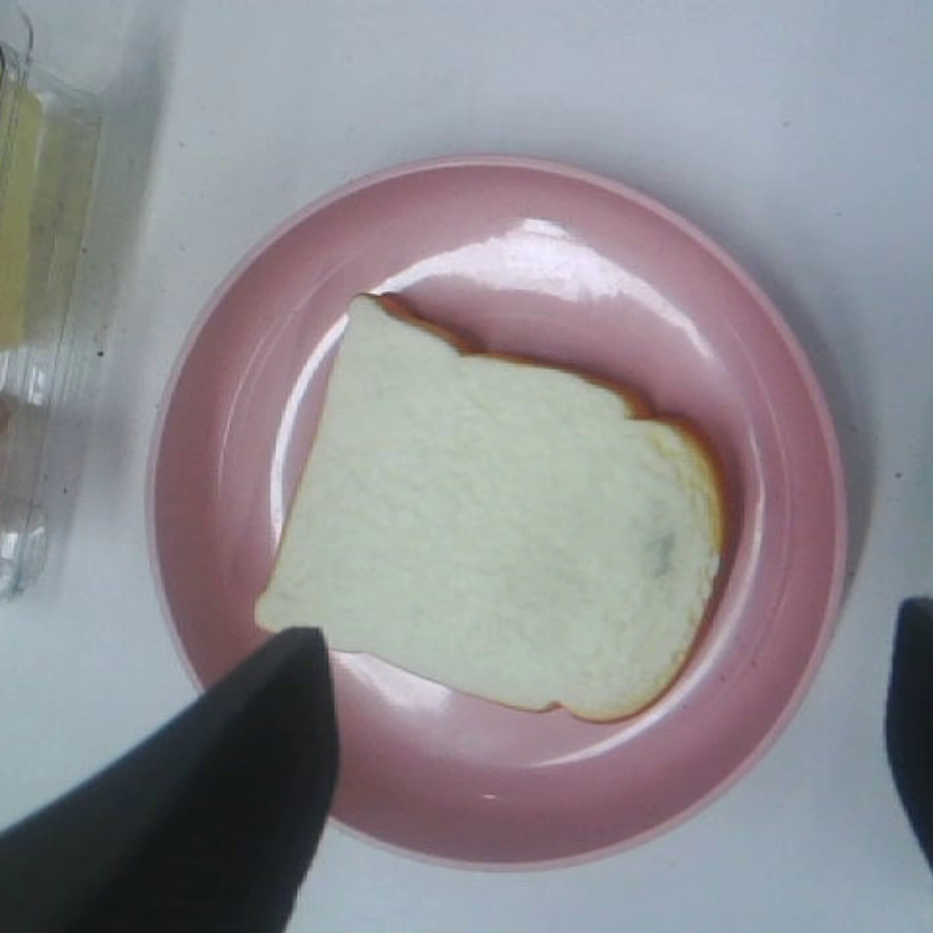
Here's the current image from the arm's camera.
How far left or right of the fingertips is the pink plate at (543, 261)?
1.1 centimetres to the left
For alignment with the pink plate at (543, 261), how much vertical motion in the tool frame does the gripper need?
1.4 centimetres up
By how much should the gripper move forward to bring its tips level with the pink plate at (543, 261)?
about 19.8 centimetres
